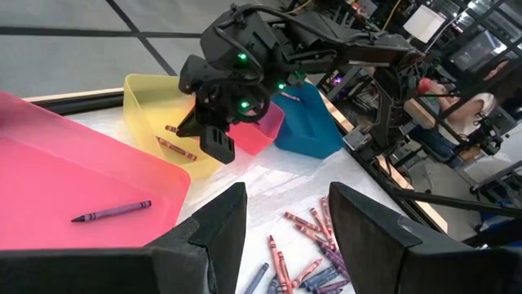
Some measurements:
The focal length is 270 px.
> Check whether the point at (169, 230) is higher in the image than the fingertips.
no
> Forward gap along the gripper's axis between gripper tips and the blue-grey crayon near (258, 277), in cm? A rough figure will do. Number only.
22
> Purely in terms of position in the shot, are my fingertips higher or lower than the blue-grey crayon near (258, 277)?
higher
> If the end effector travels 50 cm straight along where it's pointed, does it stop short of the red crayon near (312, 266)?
no
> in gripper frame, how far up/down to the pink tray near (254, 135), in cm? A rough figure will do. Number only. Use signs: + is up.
-11
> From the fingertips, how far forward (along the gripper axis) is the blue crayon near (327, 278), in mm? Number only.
272
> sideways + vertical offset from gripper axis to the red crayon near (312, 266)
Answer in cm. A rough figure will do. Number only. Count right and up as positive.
+8, -30
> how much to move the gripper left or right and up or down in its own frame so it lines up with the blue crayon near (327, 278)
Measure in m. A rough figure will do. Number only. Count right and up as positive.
+0.10, -0.33
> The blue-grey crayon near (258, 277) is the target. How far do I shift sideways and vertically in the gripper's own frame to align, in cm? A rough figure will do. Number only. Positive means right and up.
-2, -27
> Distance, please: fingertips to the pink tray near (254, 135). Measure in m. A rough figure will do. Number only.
0.45
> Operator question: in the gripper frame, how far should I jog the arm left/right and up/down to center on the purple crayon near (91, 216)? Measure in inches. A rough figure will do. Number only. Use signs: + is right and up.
-9, -5
